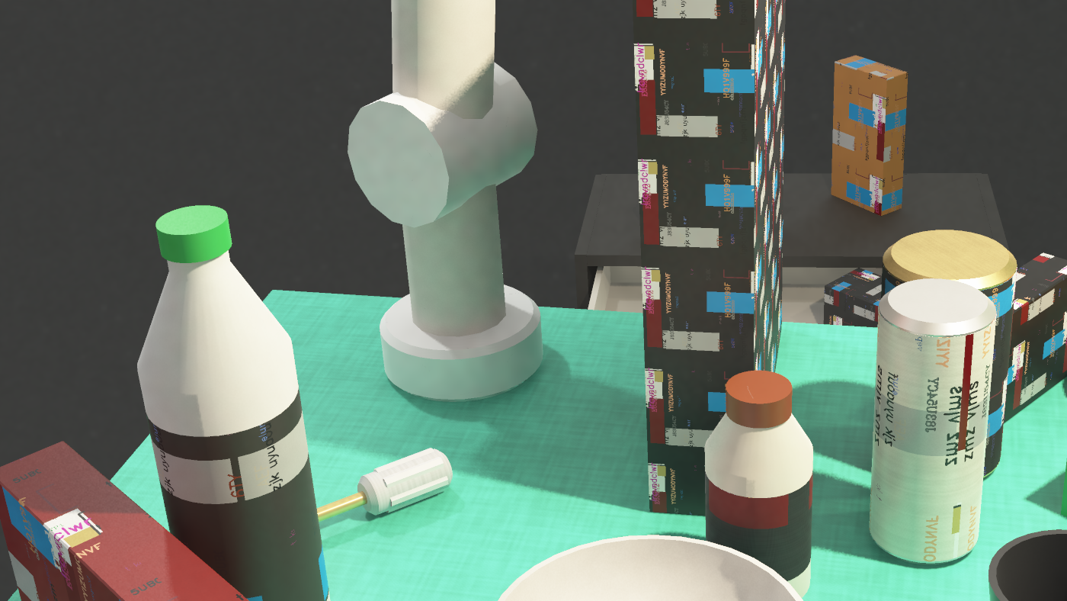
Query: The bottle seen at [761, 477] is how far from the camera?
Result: about 28.4 in
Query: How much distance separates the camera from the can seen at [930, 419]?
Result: about 29.0 in
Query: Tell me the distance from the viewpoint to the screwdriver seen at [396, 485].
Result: about 33.0 in
